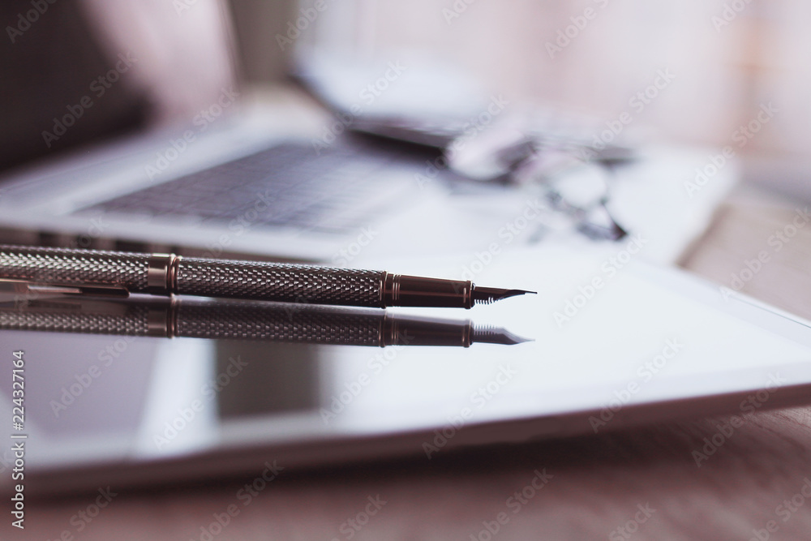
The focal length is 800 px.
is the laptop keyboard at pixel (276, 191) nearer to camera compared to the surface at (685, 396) No.
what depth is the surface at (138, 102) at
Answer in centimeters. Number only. 75.1
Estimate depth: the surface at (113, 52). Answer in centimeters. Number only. 70.6
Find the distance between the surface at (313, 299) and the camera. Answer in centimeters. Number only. 38.3
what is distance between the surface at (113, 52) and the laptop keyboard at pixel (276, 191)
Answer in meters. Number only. 0.272
